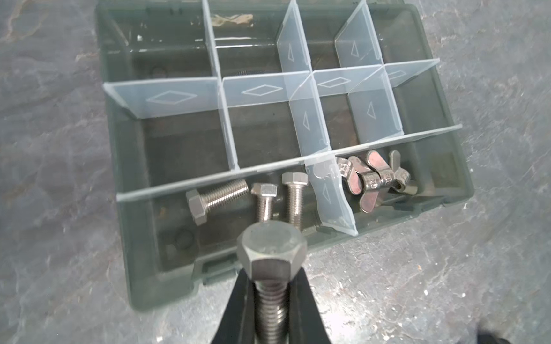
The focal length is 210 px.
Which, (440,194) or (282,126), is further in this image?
(440,194)

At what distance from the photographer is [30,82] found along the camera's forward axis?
166 mm

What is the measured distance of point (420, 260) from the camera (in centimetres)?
24.5

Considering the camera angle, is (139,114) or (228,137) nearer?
(228,137)

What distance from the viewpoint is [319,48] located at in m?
0.238

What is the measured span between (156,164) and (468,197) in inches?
11.37

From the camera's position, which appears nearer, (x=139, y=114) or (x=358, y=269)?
(x=139, y=114)

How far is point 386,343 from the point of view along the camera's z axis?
8.76 inches

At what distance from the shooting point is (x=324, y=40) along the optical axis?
0.238 m

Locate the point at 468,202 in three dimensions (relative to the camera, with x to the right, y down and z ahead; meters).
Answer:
(0.241, 0.035, 0.275)

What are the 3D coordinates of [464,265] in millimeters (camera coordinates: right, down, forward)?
(221, 102, 261)

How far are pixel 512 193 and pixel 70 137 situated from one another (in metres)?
0.509

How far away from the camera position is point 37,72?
0.168 m

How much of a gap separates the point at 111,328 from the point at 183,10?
0.771ft

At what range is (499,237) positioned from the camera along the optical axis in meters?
0.281

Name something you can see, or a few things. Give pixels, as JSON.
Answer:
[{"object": "silver bolt", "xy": [272, 256]}, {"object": "open case", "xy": [166, 282]}]

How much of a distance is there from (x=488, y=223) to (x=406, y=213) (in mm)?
180

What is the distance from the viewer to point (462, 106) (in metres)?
0.295
